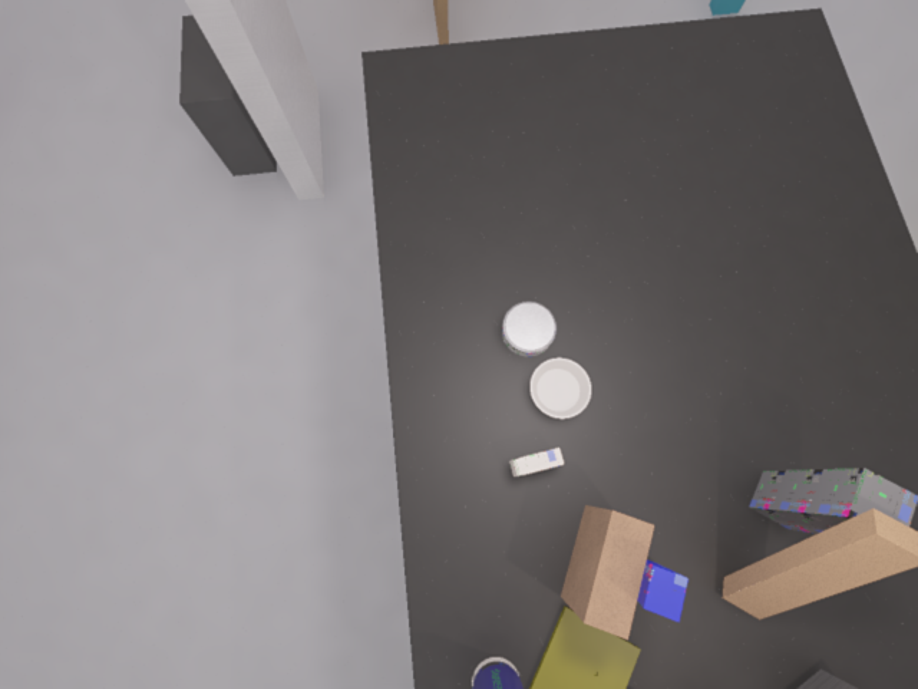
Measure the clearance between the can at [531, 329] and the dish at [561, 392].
0.7 in
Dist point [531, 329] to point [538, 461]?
8.1 in
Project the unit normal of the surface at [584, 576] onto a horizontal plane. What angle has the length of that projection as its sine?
90 degrees
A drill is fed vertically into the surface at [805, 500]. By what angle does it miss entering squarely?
90 degrees
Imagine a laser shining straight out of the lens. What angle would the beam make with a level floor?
75 degrees
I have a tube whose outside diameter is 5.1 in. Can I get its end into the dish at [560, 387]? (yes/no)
no
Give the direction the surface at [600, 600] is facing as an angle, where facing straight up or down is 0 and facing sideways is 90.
0 degrees
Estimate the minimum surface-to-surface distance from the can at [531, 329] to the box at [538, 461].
5.9 in
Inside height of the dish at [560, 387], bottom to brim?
0.8 in
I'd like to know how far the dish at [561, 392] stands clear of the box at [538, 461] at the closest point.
1.9 in
